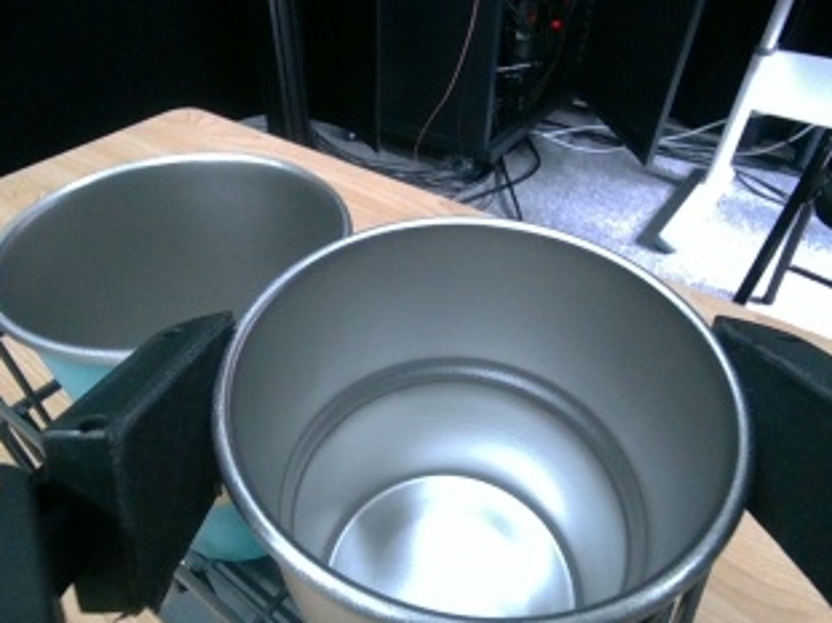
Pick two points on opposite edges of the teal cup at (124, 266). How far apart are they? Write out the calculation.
Physical span ≈ 8.4 cm
Endpoints: (1, 328), (309, 174)
Span in pixels = sqrt((309 - 1)^2 + (328 - 174)^2) = 344 px
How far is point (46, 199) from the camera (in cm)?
15.1
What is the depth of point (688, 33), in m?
1.311
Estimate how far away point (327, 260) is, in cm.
9.6
